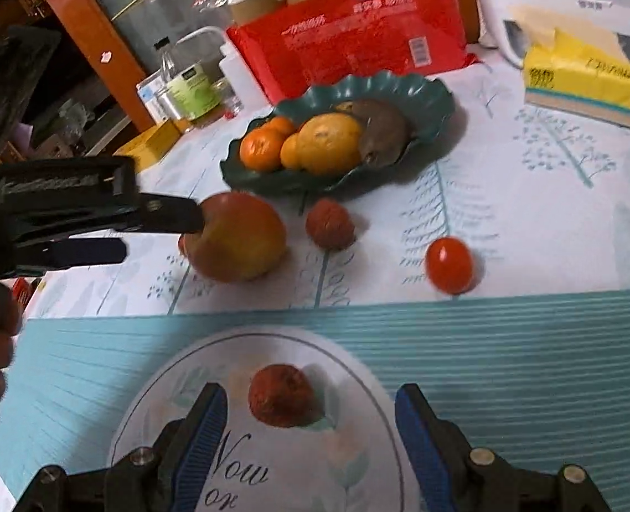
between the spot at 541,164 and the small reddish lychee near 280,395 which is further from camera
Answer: the spot at 541,164
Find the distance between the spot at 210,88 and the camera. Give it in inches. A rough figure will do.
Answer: 22 inches
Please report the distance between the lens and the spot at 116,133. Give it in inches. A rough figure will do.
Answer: 57 inches
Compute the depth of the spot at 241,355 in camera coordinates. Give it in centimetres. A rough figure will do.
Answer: 20 centimetres
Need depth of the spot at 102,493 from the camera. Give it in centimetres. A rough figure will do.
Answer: 6 centimetres
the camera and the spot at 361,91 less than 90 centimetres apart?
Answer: yes
